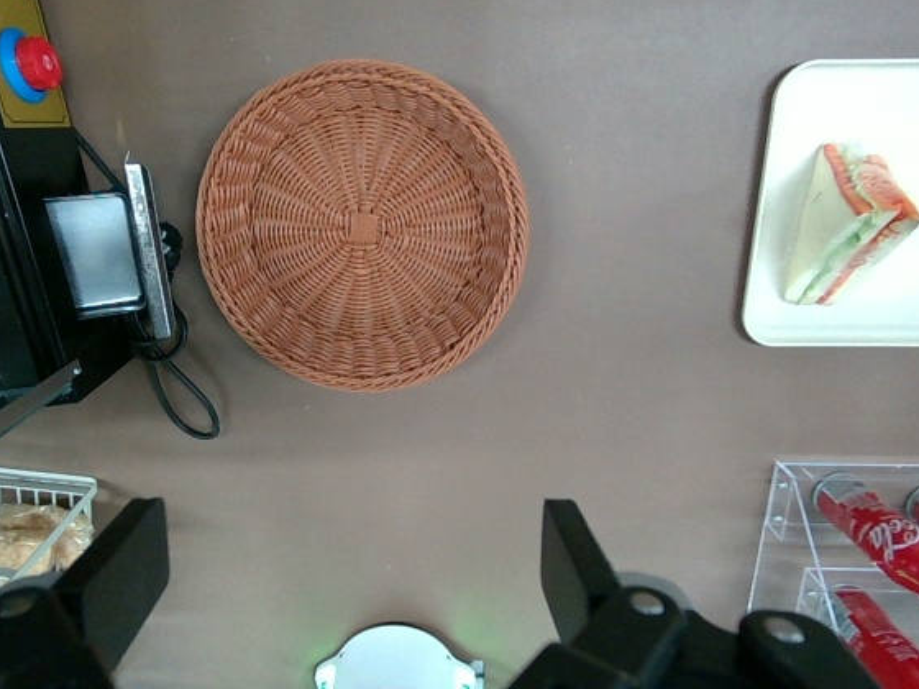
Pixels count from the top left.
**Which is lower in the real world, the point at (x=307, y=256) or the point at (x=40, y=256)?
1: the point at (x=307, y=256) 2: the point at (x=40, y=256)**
1

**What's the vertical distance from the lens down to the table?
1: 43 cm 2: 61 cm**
2

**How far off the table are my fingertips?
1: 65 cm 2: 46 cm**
2

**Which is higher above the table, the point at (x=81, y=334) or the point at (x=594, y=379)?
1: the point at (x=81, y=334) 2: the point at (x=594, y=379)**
1

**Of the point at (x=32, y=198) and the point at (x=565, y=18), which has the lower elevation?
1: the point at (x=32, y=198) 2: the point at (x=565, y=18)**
2

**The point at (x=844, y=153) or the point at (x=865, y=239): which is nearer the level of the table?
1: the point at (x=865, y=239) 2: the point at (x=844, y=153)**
2

